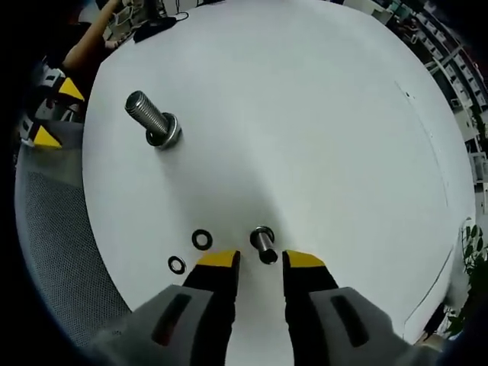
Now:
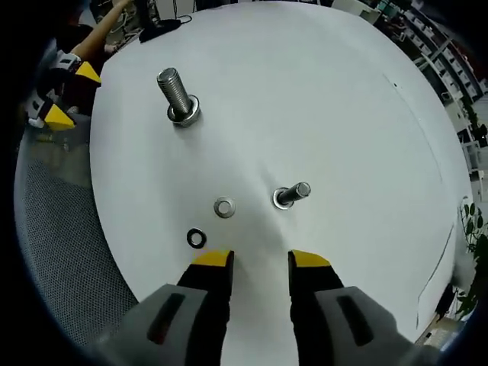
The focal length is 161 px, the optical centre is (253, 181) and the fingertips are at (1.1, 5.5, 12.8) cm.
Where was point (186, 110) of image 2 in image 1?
[165, 131]
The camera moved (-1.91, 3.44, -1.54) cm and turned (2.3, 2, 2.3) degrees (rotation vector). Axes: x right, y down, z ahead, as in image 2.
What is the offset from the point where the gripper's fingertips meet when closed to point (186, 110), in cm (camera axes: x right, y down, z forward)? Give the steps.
Same point in image 1: (165, 131)
Lens distortion: too large to triangulate
Estimated depth ≈ 14.0 cm
Right of the camera ≈ -6.7 cm
Down from the camera ≈ -7.0 cm
From the fingertips = (right, down, depth) - fingertips = (-6.7, -7.0, 14.0) - (1.1, 5.5, 12.8) = (-7.8, -12.5, 1.2) cm
If I closed now, would that point be between the fingertips? no
